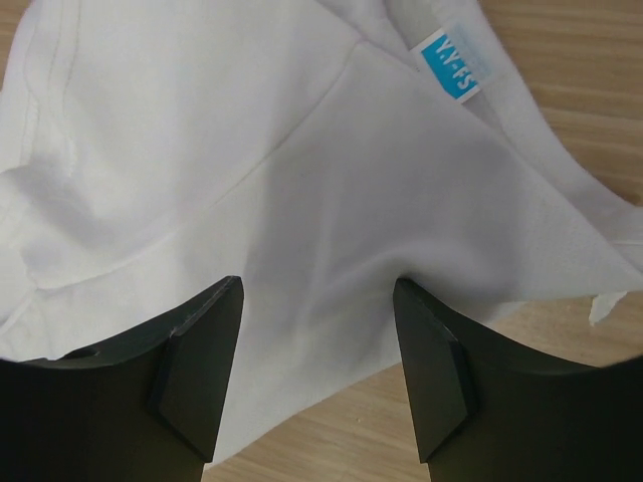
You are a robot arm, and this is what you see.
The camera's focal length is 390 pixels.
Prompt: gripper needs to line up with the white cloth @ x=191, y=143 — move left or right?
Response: Left.

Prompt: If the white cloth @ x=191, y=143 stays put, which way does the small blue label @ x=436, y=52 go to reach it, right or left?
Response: Left.

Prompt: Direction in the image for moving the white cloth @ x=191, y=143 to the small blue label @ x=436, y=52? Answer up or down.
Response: Up.

